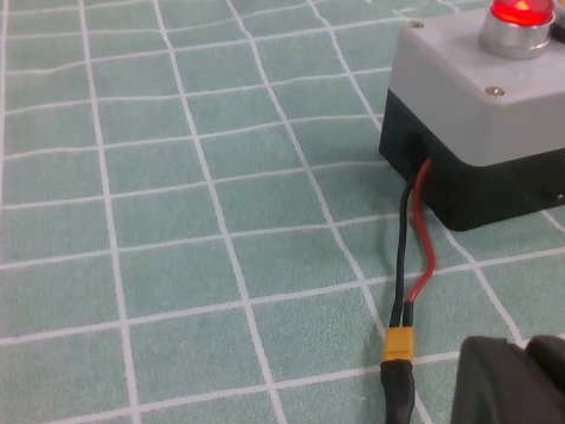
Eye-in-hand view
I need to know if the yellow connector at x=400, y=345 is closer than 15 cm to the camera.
No.
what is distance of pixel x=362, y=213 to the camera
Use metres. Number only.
0.327
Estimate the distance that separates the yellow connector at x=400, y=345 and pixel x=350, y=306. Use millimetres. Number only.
29
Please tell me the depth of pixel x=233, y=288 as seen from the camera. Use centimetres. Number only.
28.8
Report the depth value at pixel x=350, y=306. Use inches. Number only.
11.2
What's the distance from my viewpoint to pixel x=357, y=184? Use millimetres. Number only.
342
